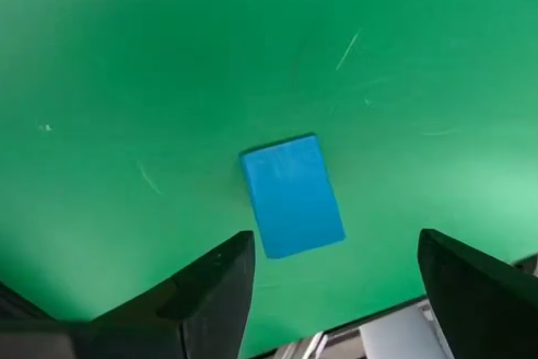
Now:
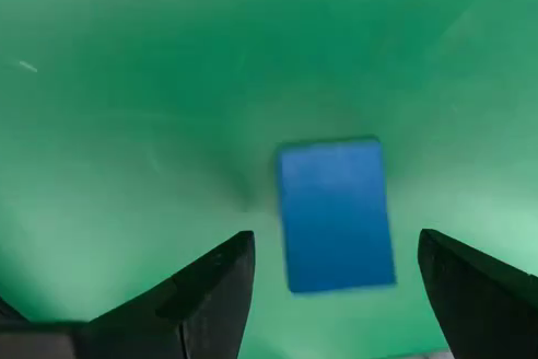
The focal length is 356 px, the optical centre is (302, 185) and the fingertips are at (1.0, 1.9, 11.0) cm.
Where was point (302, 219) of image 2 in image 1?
[268, 204]
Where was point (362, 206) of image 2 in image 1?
[313, 187]
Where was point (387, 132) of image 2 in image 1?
[323, 129]
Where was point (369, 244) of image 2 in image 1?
[322, 215]
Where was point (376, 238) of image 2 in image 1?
[327, 210]
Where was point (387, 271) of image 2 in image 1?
[339, 232]
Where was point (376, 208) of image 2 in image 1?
[324, 187]
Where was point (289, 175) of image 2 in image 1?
[252, 172]
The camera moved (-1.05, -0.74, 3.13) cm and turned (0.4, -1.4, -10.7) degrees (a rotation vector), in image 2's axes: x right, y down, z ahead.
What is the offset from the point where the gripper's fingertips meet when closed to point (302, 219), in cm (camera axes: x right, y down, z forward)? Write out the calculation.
Match in image 1: (268, 204)
Lens distortion: small
Without the rotation = (268, 204) rotated by (-0.4, 1.4, 10.7) degrees = (274, 201)
Parallax in x = 274 − 302 = -28 px
Pixels from centre = 274 − 302 = -28 px
Depth = (focal length × move right − pixels from centre × move ahead) / parallax = (356 × (-1.05) − (-28) × 3.13) / (-28) = (-373.8 − (-87.64)) / (-28) = -286.16 / (-28) = 10.2 cm
Right of the camera = (x − centre x) × depth / focal length = (302 − 302) × 10.2 / 356 = 0.0 cm
Down from the camera = (y − centre y) × depth / focal length = (219 − 185) × 10.2 / 356 = 1.0 cm
Offset = (right, down, depth) − fingertips = (0.0, 1.0, 10.2) − (1.0, 1.9, 11.0) = (-1.0, -0.9, -0.8) cm
Between the fingers? maybe
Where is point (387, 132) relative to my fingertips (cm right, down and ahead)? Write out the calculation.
Match in image 1: (323, 129)
Lens distortion: small
Without the rotation = (323, 129) rotated by (-0.4, 1.4, 10.7) degrees = (341, 137)
Parallax in x = 341 − 387 = -46 px
Pixels from centre = 341 − 302 = 39 px
Depth = (focal length × move right − pixels from centre × move ahead) / parallax = (356 × (-1.05) − 39 × 3.13) / (-46) = (-373.8 − 122.07) / (-46) = -495.87 / (-46) = 10.8 cm
Right of the camera = (x − centre x) × depth / focal length = (387 − 302) × 10.8 / 356 = 2.6 cm
Down from the camera = (y − centre y) × depth / focal length = (132 − 185) × 10.8 / 356 = -1.6 cm
Offset = (right, down, depth) − fingertips = (2.6, -1.6, 10.8) − (1.0, 1.9, 11.0) = (1.6, -3.5, -0.2) cm
Between the fingers? no
